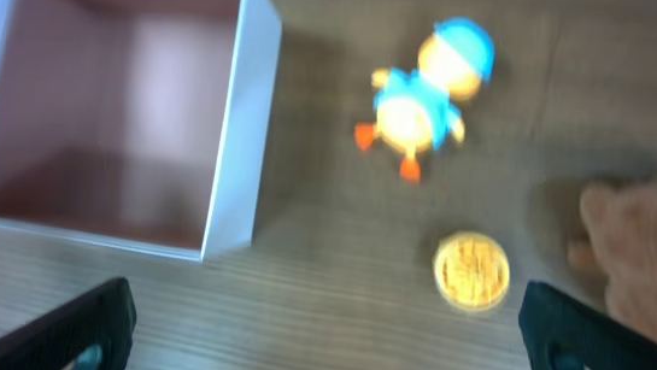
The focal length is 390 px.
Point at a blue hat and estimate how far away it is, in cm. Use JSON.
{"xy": [458, 30], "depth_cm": 27.7}
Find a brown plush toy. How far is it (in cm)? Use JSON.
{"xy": [651, 221], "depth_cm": 22.5}
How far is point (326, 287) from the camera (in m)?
0.314
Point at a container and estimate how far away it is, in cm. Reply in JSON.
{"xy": [110, 147], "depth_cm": 34.9}
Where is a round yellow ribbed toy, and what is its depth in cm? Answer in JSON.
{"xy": [471, 270], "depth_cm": 27.7}
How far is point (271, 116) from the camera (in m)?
0.334
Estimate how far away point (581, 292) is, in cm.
29.0
